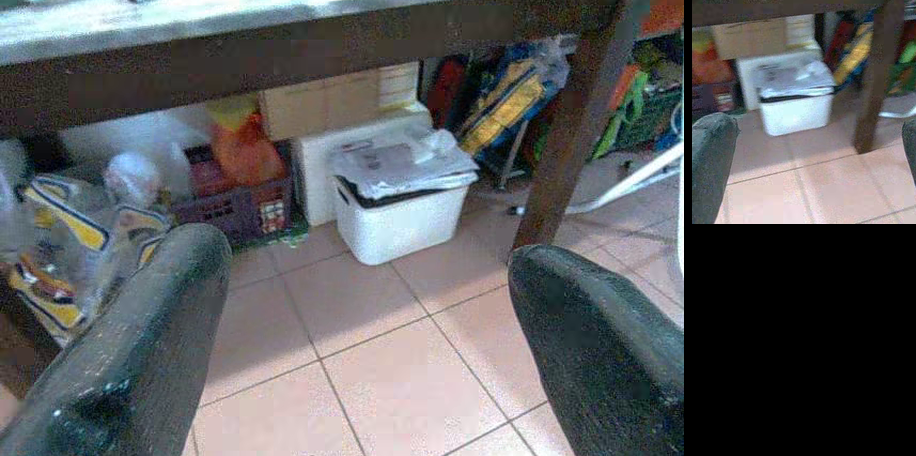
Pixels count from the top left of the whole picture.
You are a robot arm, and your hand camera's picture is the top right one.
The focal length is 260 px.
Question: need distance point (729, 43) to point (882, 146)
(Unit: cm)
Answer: 74.5 cm.

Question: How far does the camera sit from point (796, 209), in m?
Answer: 0.854 m.

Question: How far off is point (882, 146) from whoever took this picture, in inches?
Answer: 41.2 in.

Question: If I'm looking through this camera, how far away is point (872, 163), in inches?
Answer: 38.7 in.

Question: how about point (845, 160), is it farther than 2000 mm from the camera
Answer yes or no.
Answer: No.

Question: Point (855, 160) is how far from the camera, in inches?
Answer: 39.3 in.

